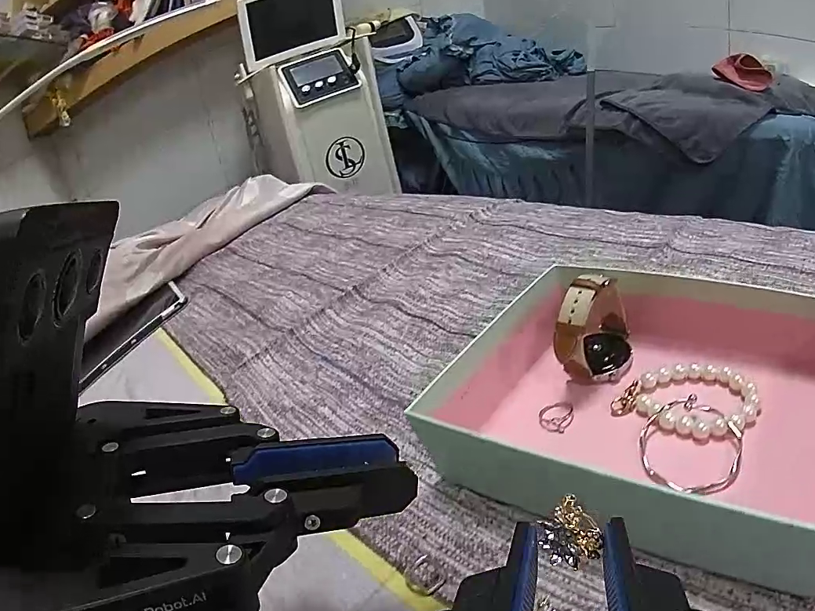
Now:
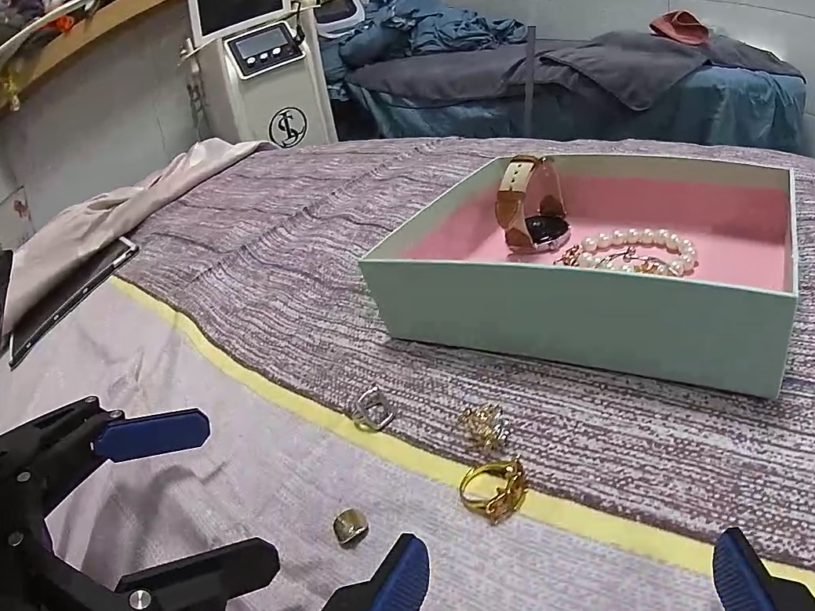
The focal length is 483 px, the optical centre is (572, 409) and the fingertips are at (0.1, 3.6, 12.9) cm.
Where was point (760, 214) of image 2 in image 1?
out of view
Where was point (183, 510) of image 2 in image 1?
out of view
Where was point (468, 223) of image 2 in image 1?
[524, 344]
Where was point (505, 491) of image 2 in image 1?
out of view
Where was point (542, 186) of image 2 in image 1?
[603, 305]
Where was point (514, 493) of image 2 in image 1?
out of view
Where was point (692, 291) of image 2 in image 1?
[747, 519]
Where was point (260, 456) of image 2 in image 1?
[315, 598]
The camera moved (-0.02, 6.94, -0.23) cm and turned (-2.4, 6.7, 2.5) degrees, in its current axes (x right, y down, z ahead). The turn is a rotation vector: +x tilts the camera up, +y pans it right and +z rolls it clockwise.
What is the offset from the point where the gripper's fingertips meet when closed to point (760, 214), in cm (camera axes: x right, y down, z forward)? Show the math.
Same point in image 1: out of view, so can't triangulate
Depth ≈ 26.2 cm
Right of the camera ≈ 11.5 cm
Down from the camera ≈ -11.9 cm
Offset = (right, down, depth) - fingertips = (11.5, -11.9, 26.2) - (0.1, 3.6, 12.9) = (11.4, -15.5, 13.3) cm
Between the fingers? no
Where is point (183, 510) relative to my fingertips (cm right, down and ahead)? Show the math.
Same point in image 1: out of view, so can't triangulate
Depth ≈ 16.0 cm
Right of the camera ≈ -17.4 cm
Down from the camera ≈ 4.5 cm
Offset = (right, down, depth) - fingertips = (-17.4, 4.5, 16.0) - (0.1, 3.6, 12.9) = (-17.5, 0.9, 3.1) cm
Between the fingers? no
